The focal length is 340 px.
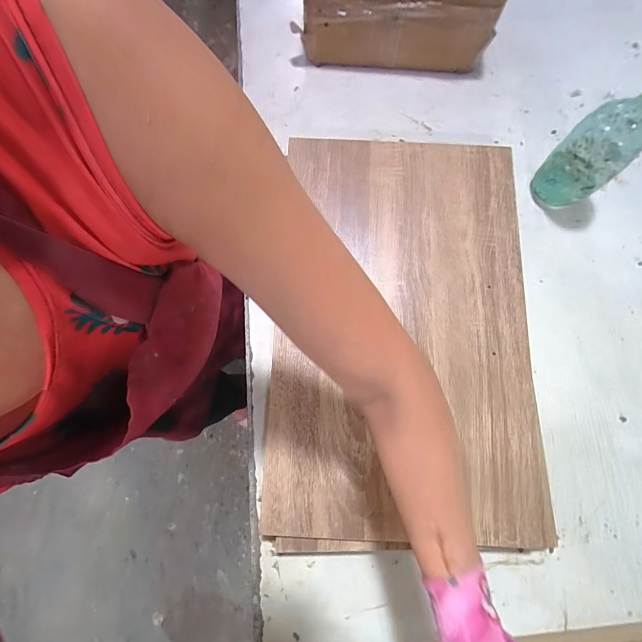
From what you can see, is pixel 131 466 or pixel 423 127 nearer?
pixel 423 127

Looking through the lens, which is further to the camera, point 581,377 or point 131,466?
point 131,466

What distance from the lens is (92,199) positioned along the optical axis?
0.484ft

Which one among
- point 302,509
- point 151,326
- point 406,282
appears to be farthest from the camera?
point 406,282

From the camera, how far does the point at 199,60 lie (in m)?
0.151

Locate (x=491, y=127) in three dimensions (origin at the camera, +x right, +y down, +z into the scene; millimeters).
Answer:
(293, -333, 589)

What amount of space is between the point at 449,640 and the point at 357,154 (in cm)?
57.1

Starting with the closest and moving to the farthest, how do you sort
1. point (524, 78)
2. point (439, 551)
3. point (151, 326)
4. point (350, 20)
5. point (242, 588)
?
1. point (151, 326)
2. point (439, 551)
3. point (350, 20)
4. point (524, 78)
5. point (242, 588)

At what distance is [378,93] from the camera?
604 mm

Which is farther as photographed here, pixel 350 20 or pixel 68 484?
pixel 68 484

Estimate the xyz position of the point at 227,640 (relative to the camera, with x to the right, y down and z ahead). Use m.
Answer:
(-0.317, 1.087, 1.164)

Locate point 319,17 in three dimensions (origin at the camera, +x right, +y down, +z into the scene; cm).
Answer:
(-0.2, -49.7, 56.2)

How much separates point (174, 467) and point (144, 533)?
0.245 metres

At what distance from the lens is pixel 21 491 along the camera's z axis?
3.969 ft

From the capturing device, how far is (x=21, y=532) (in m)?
1.197

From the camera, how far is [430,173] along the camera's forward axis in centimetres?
52.6

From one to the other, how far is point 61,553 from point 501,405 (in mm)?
1556

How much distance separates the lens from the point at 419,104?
598 mm

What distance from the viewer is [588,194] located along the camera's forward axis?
521 millimetres

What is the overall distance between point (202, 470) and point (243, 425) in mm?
225

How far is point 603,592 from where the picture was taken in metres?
0.443

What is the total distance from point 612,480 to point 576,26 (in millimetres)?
752

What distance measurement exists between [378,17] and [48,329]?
0.634 metres
